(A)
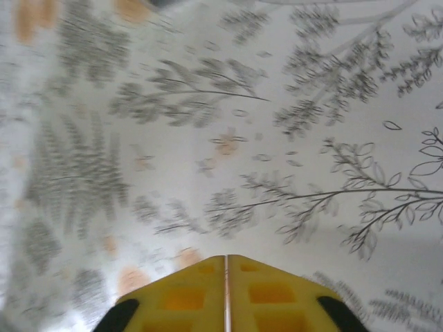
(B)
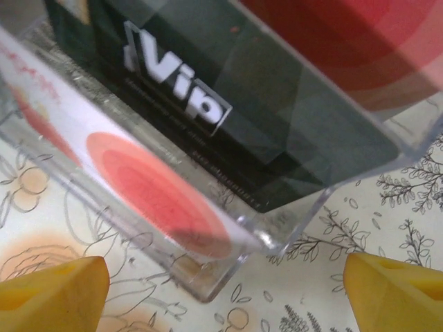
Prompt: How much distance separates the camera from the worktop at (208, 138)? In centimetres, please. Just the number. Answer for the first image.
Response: 13.7

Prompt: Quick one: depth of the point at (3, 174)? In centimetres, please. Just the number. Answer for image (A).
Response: 28.9

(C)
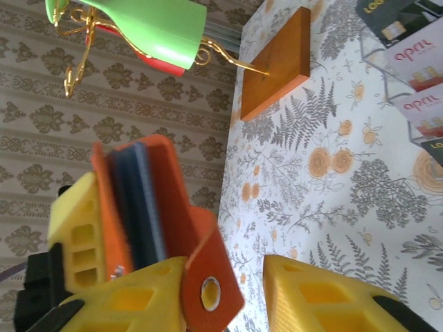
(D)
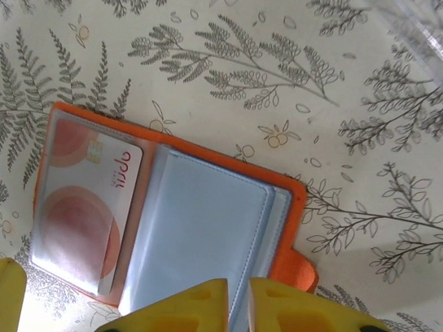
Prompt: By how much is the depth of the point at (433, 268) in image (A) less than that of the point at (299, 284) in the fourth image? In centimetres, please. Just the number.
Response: 4.6

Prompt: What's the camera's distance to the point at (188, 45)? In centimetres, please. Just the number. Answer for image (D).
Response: 15.7

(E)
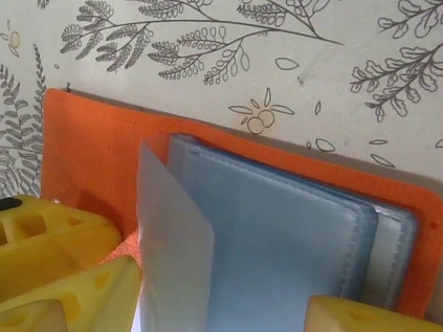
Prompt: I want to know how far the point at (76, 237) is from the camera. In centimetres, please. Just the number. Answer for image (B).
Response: 10.4

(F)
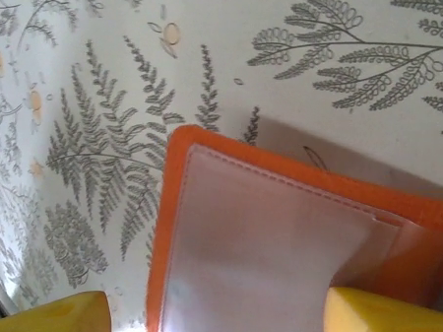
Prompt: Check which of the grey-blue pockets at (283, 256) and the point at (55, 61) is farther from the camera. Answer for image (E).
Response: point at (55, 61)

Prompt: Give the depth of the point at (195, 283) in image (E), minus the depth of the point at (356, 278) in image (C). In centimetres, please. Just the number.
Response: -15.3

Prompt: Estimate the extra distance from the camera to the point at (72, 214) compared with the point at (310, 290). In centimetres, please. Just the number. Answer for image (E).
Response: 4.3

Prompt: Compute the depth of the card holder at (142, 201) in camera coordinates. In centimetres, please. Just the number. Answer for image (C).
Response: 11.7

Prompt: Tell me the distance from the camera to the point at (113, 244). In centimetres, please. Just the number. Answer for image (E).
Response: 15.2

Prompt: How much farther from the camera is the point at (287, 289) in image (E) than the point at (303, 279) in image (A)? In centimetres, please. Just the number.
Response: 3.9

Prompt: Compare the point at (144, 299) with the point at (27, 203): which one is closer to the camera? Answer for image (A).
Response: point at (144, 299)

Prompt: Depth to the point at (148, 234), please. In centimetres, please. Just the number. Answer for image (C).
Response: 11.5

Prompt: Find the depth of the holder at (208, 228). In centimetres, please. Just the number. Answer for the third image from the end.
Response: 14.8

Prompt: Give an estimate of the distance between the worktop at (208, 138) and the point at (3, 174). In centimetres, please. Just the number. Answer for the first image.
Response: 27.7

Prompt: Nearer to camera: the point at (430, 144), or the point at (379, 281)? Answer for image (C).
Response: point at (430, 144)

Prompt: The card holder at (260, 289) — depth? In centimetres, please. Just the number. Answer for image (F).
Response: 10.3

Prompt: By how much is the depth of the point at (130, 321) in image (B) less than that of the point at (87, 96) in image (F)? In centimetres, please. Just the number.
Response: 7.5

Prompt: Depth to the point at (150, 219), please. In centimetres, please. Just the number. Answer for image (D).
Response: 16.0

